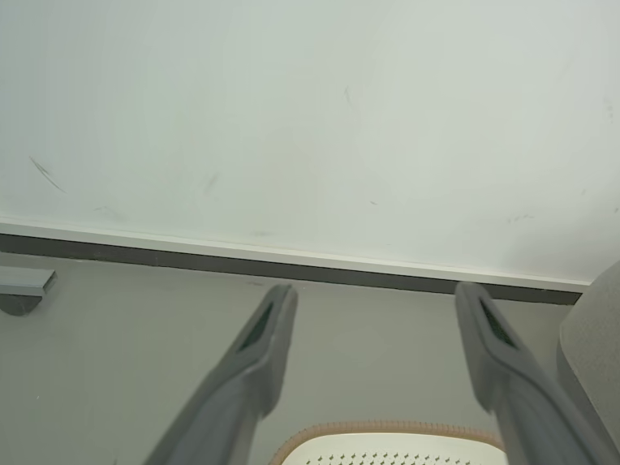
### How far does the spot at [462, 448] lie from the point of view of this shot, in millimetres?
422 millimetres

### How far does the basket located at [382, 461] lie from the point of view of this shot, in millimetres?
441 millimetres

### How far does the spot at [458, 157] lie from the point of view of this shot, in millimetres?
671 millimetres

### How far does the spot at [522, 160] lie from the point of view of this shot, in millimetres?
667 millimetres

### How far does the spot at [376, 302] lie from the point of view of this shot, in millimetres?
803 millimetres

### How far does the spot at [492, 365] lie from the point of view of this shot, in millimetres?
75 millimetres

